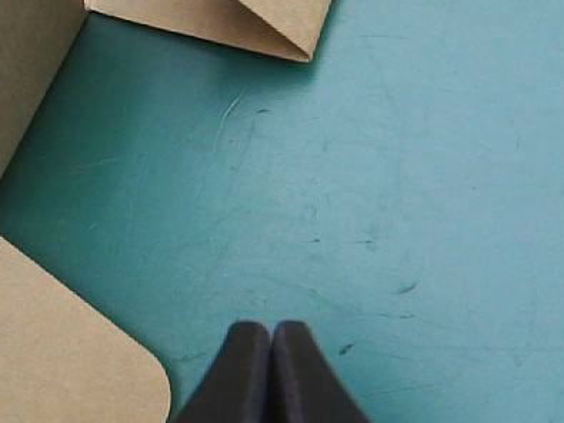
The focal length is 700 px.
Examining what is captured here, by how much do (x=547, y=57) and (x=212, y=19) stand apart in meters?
0.137

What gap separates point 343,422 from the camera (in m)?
0.088

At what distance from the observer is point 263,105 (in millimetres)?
286

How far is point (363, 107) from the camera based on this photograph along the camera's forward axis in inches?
11.13

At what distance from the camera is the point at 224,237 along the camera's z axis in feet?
0.903

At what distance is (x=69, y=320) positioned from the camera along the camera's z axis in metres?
0.270

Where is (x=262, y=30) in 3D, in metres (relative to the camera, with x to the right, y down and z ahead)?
(-0.008, -0.075, 0.290)

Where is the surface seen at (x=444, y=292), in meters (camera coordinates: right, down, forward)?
(0.060, 0.030, 0.265)

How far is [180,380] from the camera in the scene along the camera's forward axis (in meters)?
0.265

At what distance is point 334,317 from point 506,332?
0.202ft

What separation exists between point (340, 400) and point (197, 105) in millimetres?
211

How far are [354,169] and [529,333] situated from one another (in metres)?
0.087

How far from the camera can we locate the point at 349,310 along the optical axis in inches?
10.46

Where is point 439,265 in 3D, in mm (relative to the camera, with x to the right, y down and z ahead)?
(59, 20, 267)

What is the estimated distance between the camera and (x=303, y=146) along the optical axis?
281 mm

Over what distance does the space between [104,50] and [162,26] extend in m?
0.026

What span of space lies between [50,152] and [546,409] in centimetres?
21.2

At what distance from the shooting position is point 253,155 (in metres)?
0.282
